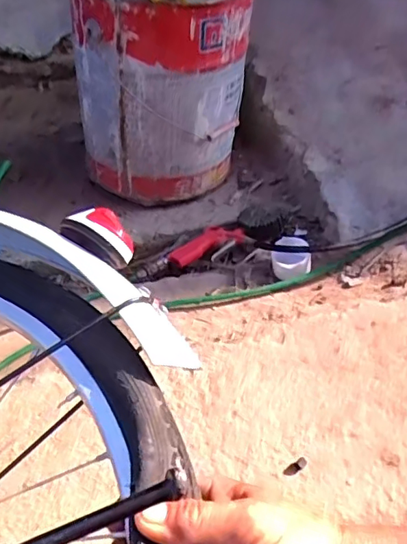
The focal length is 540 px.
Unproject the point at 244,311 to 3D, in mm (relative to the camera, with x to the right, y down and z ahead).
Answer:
(59, 57, 778)

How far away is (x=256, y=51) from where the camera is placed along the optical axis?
3.434 ft

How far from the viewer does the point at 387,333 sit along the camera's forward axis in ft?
2.407

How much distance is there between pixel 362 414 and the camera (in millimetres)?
647

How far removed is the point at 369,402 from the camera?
66.2cm

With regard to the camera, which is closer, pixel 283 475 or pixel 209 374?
pixel 283 475

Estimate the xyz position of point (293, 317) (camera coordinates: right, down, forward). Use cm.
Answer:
(12.6, 6.4, 76.2)

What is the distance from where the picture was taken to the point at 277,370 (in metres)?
0.692

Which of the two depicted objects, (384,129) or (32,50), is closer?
(384,129)

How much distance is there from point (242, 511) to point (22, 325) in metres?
0.203

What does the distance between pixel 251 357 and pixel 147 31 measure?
468 millimetres

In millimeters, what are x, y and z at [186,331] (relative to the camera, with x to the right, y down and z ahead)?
(-24, 83, 754)

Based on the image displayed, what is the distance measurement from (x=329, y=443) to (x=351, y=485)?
0.050 metres

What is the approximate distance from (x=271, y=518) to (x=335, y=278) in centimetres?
56.3

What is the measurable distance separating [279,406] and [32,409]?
0.987 ft

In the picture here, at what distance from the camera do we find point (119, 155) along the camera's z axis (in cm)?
85.9

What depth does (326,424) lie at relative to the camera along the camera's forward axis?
2.100 feet

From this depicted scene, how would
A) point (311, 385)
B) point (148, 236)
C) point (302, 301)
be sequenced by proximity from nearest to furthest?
point (311, 385)
point (302, 301)
point (148, 236)

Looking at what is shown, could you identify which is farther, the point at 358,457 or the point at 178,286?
the point at 178,286

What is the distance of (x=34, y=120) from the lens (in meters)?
1.173

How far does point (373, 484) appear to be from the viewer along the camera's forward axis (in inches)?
23.30

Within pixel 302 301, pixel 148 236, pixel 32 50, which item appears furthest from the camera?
pixel 32 50

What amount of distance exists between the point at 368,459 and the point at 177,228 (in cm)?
45.8
